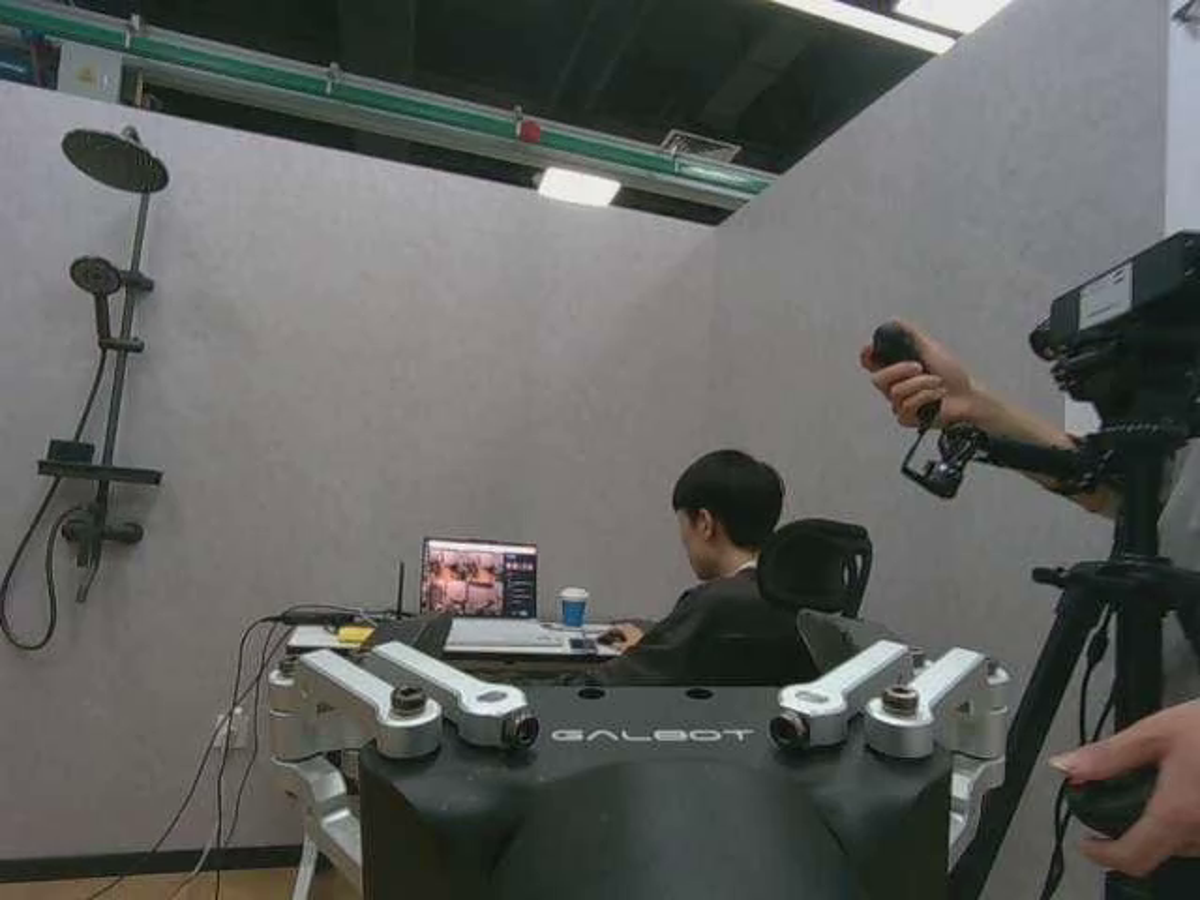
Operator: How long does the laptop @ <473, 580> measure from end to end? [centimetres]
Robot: Estimated 34 centimetres.
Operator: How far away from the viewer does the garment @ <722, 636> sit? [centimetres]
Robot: The camera is 127 centimetres from the garment @ <722, 636>.
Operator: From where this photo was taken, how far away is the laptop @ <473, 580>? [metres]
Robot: It's roughly 2.18 metres from the lens.
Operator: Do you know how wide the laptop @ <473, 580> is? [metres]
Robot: Around 0.23 metres across.
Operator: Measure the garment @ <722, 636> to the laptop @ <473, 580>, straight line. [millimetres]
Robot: approx 1081 millimetres
